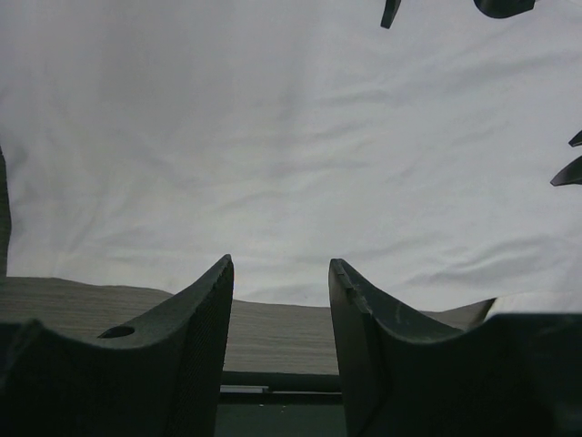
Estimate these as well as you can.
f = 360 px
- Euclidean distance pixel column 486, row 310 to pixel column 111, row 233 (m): 0.323
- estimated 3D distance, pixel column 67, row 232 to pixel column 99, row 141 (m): 0.065
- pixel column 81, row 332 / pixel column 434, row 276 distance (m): 0.280
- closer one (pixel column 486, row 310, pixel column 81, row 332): pixel column 81, row 332
